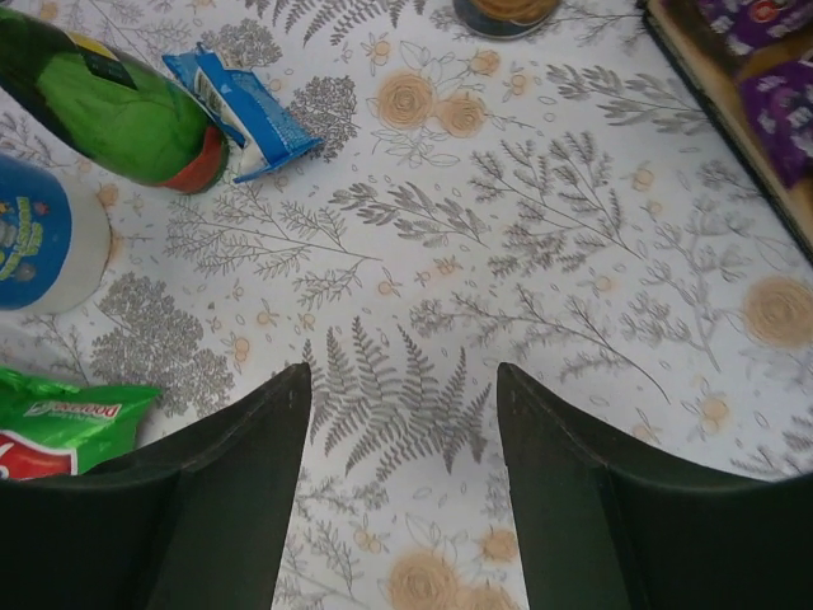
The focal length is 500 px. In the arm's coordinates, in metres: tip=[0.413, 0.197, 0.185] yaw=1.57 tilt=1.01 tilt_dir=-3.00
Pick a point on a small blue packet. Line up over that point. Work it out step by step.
Small blue packet: at (269, 136)
Where the gripper would land: (462, 373)
Offset right in the picture ~ -0.119 m
Offset up in the picture ~ 0.151 m
Picture right, in the arm's axes = (cos(yaw), sin(yaw)) = (cos(1.57), sin(1.57)) = (0.001, 1.000)
Picture up, in the arm's axes = (-sin(yaw), cos(yaw)) = (-1.000, 0.001)
Move = offset right * picture right + offset up * picture up = -0.119 * (0.001, 1.000) + 0.151 * (-1.000, 0.001) = (-0.151, -0.119) m
Target = tip + move = (0.413, 0.197) + (-0.151, -0.119) = (0.262, 0.078) m
Length of the move = sqrt((-0.151)**2 + (-0.119)**2) = 0.192 m
Lined up before moving (within 0.02 m)? 0.192 >= 0.02, so no
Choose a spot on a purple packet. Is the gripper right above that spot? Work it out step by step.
Purple packet: at (778, 98)
Where the gripper would land: (462, 373)
Offset right in the picture ~ 0.166 m
Offset up in the picture ~ 0.139 m
Picture right, in the arm's axes = (cos(yaw), sin(yaw)) = (cos(1.57), sin(1.57)) = (0.001, 1.000)
Picture up, in the arm's axes = (-sin(yaw), cos(yaw)) = (-1.000, 0.001)
Move = offset right * picture right + offset up * picture up = 0.166 * (0.001, 1.000) + 0.139 * (-1.000, 0.001) = (-0.139, 0.166) m
Target = tip + move = (0.413, 0.197) + (-0.139, 0.166) = (0.274, 0.363) m
Length of the move = sqrt((-0.139)**2 + 0.166**2) = 0.217 m
Lined up (within 0.02 m)? 0.217 >= 0.02, so no
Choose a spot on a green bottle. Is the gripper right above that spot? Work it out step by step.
Green bottle: at (122, 115)
Where the gripper would land: (462, 373)
Offset right in the picture ~ -0.173 m
Offset up in the picture ~ 0.139 m
Picture right, in the arm's axes = (cos(yaw), sin(yaw)) = (cos(1.57), sin(1.57)) = (0.001, 1.000)
Picture up, in the arm's axes = (-sin(yaw), cos(yaw)) = (-1.000, 0.001)
Move = offset right * picture right + offset up * picture up = -0.173 * (0.001, 1.000) + 0.139 * (-1.000, 0.001) = (-0.139, -0.173) m
Target = tip + move = (0.413, 0.197) + (-0.139, -0.173) = (0.274, 0.024) m
Length of the move = sqrt((-0.139)**2 + (-0.173)**2) = 0.222 m
Lined up (within 0.02 m)? 0.222 >= 0.02, so no
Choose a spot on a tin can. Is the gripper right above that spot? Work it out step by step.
Tin can: at (503, 19)
Where the gripper would land: (462, 373)
Offset right in the picture ~ 0.031 m
Offset up in the picture ~ 0.215 m
Picture right, in the arm's axes = (cos(yaw), sin(yaw)) = (cos(1.57), sin(1.57)) = (0.001, 1.000)
Picture up, in the arm's axes = (-sin(yaw), cos(yaw)) = (-1.000, 0.001)
Move = offset right * picture right + offset up * picture up = 0.031 * (0.001, 1.000) + 0.215 * (-1.000, 0.001) = (-0.215, 0.031) m
Target = tip + move = (0.413, 0.197) + (-0.215, 0.031) = (0.198, 0.228) m
Length of the move = sqrt((-0.215)**2 + 0.031**2) = 0.217 m
Lined up (within 0.02 m)? 0.217 >= 0.02, so no
